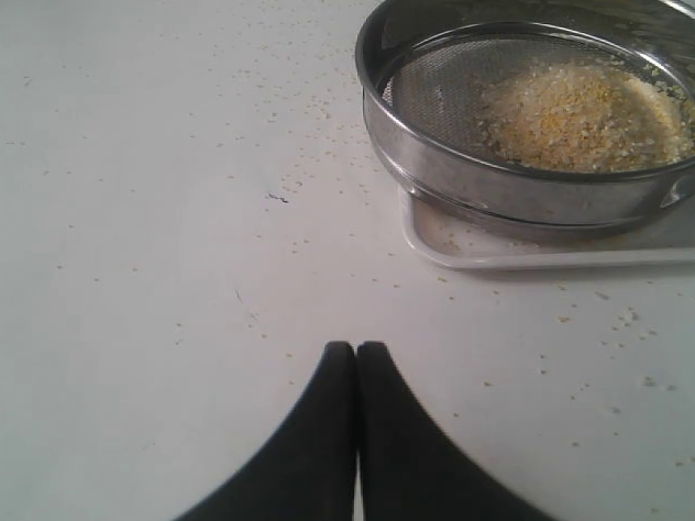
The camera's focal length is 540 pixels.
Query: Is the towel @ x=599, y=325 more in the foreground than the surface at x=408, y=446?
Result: not in the image
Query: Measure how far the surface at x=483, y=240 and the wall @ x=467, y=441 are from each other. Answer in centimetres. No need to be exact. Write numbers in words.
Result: not in this picture
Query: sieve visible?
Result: yep
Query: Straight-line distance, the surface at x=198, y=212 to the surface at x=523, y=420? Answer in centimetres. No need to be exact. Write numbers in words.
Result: twenty-one centimetres
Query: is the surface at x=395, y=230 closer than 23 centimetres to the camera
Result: nope
